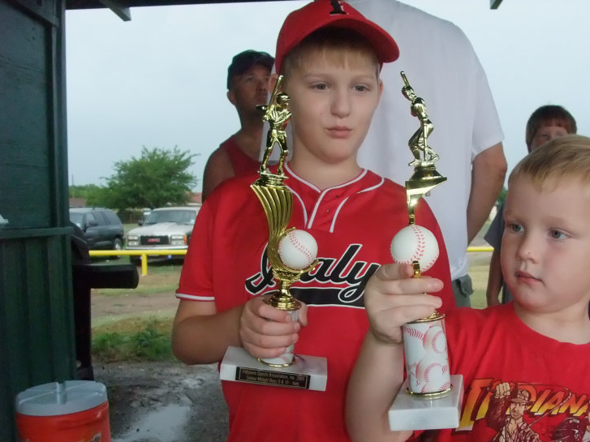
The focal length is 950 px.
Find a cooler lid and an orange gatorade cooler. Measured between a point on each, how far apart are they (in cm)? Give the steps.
Cooler lid: pixel (60, 398), depth ≈ 425.7 cm
Orange gatorade cooler: pixel (63, 431), depth ≈ 415.2 cm
Gap in the image plane ≈ 14.1 cm
Depth gap = 425.7 − 415.2 = 10.5 cm
Distance = √(gap in the image plane² + depth gap²) = √(14.1² + 10.5²) = 17.6 cm
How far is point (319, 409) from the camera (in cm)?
222.6
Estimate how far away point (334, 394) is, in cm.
222.7
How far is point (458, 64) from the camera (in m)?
2.749
